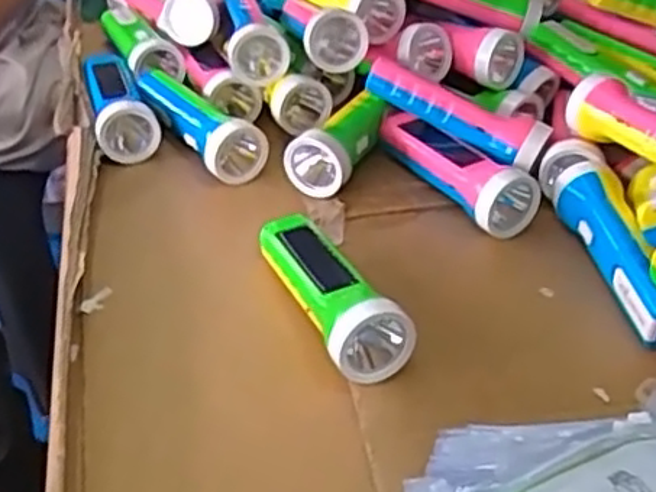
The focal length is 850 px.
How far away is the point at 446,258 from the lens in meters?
0.664

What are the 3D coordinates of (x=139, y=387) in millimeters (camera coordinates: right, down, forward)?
(-123, 92, 564)

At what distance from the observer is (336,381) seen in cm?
55.5

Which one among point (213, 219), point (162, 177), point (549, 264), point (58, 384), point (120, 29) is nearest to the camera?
point (58, 384)

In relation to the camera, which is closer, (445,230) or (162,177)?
(445,230)

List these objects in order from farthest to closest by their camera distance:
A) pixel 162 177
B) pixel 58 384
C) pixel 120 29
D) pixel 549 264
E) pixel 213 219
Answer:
pixel 120 29
pixel 162 177
pixel 213 219
pixel 549 264
pixel 58 384

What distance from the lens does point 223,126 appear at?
73.4cm

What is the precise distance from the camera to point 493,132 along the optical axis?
2.325 ft

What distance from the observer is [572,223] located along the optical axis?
651 mm

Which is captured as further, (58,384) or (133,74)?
(133,74)

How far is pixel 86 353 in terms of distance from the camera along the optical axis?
23.46 inches

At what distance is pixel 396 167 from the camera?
71.3 centimetres

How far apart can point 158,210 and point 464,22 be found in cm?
33.6

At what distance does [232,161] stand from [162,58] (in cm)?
18.6

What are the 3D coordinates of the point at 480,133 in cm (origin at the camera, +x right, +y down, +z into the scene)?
(12.6, -9.3, 70.0)

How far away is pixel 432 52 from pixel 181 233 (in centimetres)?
27.9

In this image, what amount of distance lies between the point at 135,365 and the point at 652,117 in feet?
1.372

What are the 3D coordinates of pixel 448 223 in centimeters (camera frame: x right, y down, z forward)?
(9.6, -1.8, 67.4)

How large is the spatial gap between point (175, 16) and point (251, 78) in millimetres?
153

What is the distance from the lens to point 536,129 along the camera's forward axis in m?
0.701

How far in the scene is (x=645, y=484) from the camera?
39.7 centimetres

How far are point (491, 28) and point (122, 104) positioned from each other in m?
0.348

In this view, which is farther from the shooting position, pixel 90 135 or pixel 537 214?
pixel 90 135
